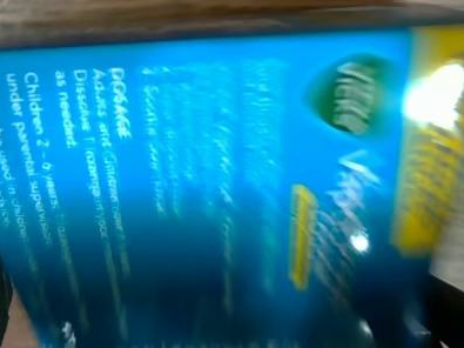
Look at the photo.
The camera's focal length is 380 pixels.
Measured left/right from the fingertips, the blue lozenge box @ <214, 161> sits 2 millimetres to the right.
